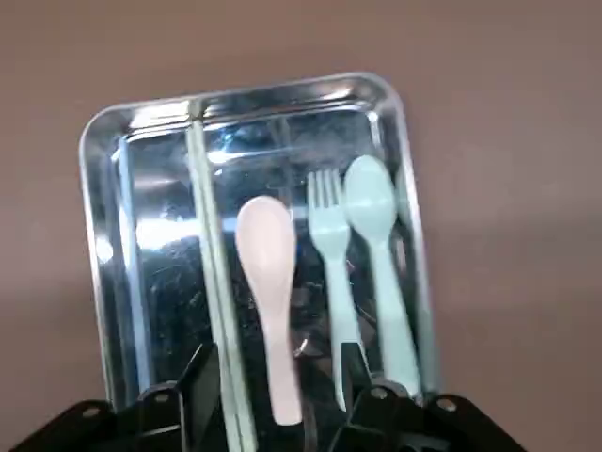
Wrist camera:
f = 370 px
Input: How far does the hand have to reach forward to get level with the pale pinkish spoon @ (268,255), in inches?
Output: 3.5 inches
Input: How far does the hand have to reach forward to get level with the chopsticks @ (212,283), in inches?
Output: 3.7 inches
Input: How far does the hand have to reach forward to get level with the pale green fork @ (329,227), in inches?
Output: 3.6 inches
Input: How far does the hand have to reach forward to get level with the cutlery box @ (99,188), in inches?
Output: 3.8 inches
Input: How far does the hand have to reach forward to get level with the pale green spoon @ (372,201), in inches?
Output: 3.6 inches
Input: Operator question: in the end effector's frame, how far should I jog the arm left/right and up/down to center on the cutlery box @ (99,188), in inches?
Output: 5.1 inches to the left; 2.8 inches up
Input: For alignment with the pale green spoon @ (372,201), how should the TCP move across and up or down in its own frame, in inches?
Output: 2.1 inches to the right; 2.4 inches up
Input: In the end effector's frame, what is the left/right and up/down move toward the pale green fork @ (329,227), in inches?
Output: 1.0 inches to the right; 1.8 inches up
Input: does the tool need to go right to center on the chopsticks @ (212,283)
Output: no
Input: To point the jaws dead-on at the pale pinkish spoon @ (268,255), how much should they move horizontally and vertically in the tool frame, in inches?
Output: 0.5 inches to the left; 1.0 inches up
